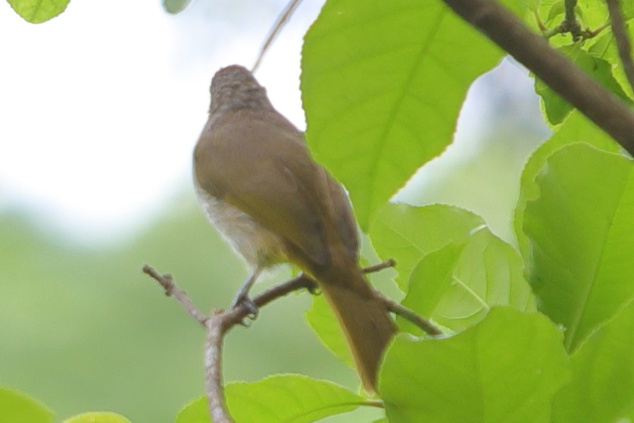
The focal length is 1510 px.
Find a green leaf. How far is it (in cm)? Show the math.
Location: (582, 238)
Endpoints: (572, 350), (585, 145)
Size in pixels = √((585 − 572)² + (350 − 145)²) = 205 px
Physical size ≈ 8.8 cm
Distance = focal length × physical size / size in pixels = 1510 × 8.8 / 205 = 64.8 cm
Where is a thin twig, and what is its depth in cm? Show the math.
Location: (175, 292)
Endpoints: (143, 264), (204, 321)
Size in pixels = √((204 − 143)² + (321 − 264)²) = 83 px
Physical size ≈ 4.3 cm
Distance = focal length × physical size / size in pixels = 1510 × 4.3 / 83 = 78.2 cm
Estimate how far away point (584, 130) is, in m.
0.698
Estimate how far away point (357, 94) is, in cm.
62.6
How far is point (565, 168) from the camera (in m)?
0.642
